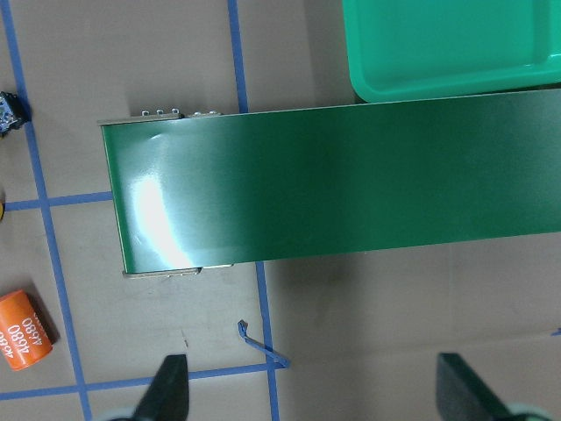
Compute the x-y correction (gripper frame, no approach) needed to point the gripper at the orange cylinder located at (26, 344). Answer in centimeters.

Go 30.2 centimeters left and 12.2 centimeters down.

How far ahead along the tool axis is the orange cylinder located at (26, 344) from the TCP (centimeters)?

Estimated 28.5 centimeters.

